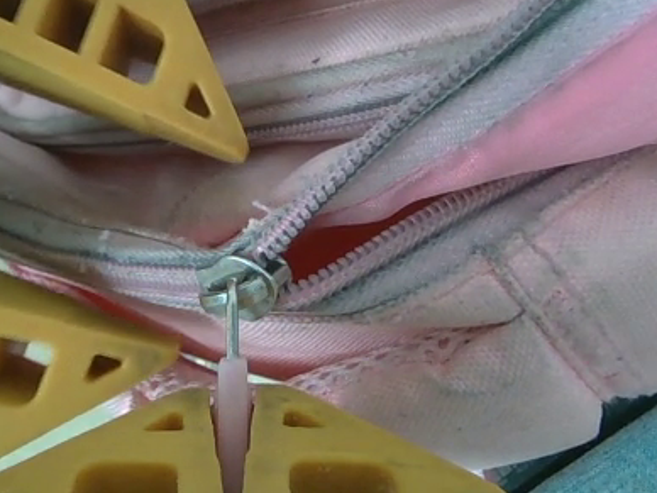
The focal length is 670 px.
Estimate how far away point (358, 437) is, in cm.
7.6
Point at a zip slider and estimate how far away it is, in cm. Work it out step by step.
Location: (258, 285)
Endpoints: (201, 284), (280, 291)
Span in pixels = √((280 - 201)² + (291 - 284)²) = 79 px
Physical span ≈ 1.2 cm
Depth = focal length · physical span / span in pixels = 670 · 1.2 / 79 = 10.2 cm
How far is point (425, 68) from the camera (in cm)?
11.9
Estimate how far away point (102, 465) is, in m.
0.072
